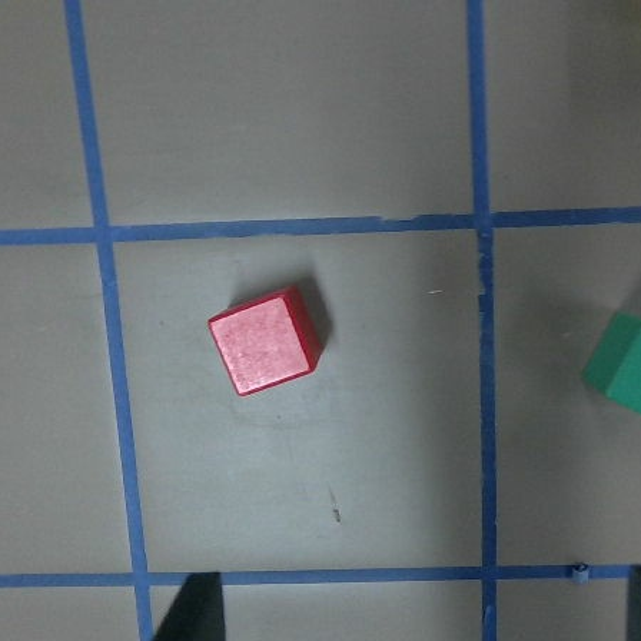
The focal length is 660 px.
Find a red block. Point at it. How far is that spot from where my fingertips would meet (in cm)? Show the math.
Where the fingertips would meet: at (420, 584), depth ≈ 16.0 cm
Red block: at (268, 342), depth ≈ 37.5 cm
Ahead = object depth - fingertip depth = 37.5 - 16.0 = 21.5 cm
Right of the fingertips ≈ -6.9 cm
Down from the fingertips ≈ -5.9 cm
Distance = sqrt(ahead^2 + right^2 + down^2) = sqrt(21.5^2 + (-6.9)^2 + (-5.9)^2) = 23.3 cm
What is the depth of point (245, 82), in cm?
39.7
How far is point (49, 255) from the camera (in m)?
0.418
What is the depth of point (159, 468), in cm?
44.4
